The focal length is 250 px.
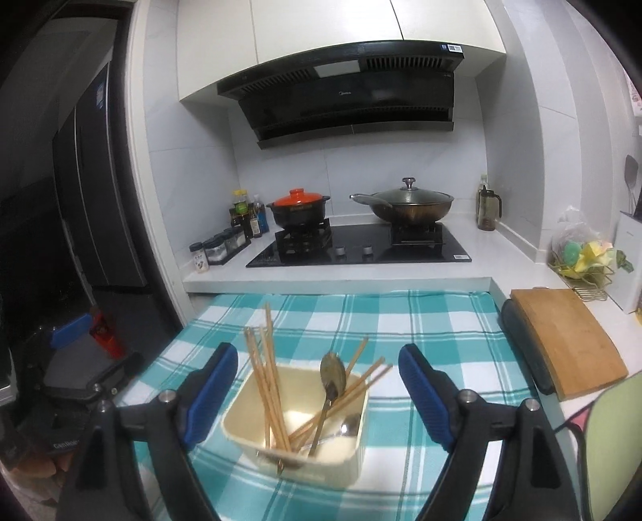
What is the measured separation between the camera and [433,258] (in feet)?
2.278

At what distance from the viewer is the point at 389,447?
28.9cm

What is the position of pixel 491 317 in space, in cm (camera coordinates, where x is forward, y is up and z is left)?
(49.2, -10.0, -43.1)

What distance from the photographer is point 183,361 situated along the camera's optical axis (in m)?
0.519

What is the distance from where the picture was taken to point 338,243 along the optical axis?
0.918 meters

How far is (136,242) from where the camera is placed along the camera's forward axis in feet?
2.378

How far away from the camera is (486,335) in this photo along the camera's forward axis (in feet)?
1.461

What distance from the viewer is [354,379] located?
288mm

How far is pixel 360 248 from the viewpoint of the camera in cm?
84.0

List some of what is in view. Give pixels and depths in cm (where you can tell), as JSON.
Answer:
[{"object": "brass-coloured spoon", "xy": [332, 377], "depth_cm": 25.7}, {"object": "dark fridge", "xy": [100, 180]}, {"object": "wooden cutting board", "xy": [566, 341]}, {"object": "teal checked cloth", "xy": [421, 321], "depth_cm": 53.7}, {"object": "lidded wok", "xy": [409, 204], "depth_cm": 69.8}, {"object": "silver spoon", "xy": [348, 426]}]

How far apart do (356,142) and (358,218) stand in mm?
367

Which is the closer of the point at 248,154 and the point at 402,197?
the point at 402,197

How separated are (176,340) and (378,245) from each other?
72.4 centimetres

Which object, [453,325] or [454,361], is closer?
[454,361]

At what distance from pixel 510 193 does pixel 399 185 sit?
516mm

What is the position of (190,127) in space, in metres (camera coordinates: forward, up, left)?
(0.804, 0.637, 0.538)

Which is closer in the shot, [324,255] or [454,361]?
[454,361]
